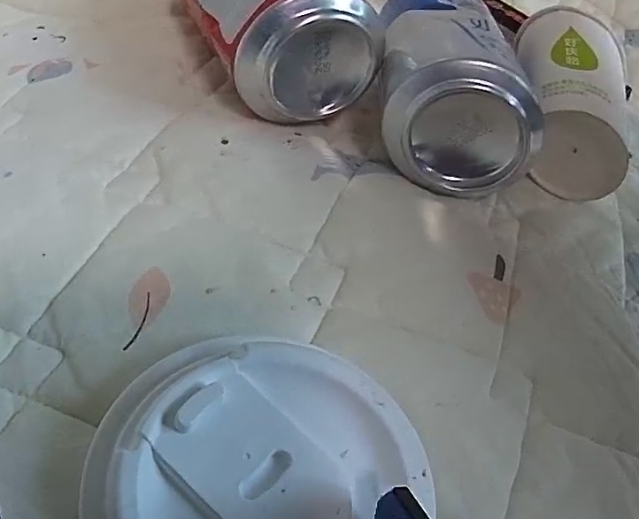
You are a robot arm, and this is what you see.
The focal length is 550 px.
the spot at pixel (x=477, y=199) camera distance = 23.2 cm.
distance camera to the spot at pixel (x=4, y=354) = 13.6 cm.
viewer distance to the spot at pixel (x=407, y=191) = 22.1 cm.
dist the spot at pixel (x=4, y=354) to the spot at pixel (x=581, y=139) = 23.9 cm.
